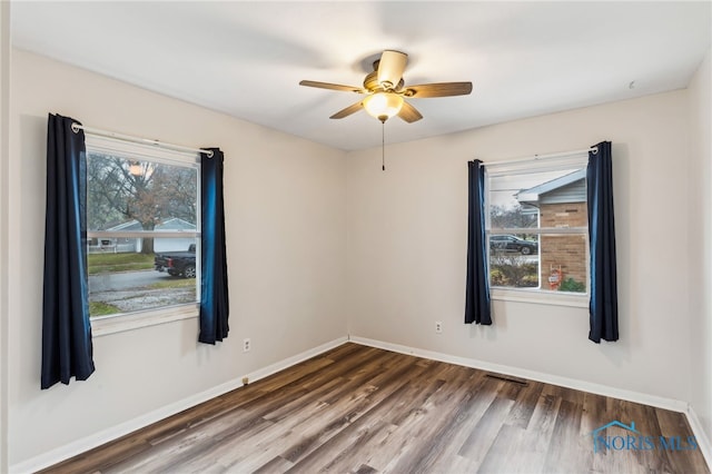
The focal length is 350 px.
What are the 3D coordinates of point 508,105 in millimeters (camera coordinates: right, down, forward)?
(1346, -1160, 3062)

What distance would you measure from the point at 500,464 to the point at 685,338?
1.88 meters

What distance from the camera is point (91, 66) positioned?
2328mm

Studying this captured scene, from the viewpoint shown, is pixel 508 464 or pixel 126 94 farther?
pixel 126 94

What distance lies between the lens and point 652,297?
112 inches

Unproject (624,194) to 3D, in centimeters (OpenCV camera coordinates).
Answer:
(227, -36, 295)

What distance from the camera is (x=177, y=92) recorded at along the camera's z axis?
2.76 metres

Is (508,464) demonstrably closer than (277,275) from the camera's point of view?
Yes

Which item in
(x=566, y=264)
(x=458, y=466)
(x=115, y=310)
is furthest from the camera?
(x=566, y=264)

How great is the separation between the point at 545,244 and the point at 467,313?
3.36ft

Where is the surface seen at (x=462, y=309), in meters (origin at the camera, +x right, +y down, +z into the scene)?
(1.17, 0.80, 3.82)

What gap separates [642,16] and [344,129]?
2512mm

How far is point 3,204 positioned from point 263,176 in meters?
3.19

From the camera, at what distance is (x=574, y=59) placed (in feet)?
7.45

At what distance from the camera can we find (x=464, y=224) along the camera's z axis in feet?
12.4

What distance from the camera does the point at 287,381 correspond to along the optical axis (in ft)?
11.3

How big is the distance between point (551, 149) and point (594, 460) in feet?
8.24

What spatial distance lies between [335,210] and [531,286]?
2438 mm

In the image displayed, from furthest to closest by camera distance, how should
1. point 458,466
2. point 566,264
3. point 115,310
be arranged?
1. point 566,264
2. point 115,310
3. point 458,466

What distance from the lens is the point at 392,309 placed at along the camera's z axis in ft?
14.3

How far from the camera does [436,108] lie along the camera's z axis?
3.13 meters

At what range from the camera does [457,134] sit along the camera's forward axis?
12.6 feet

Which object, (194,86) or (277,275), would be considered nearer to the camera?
(194,86)
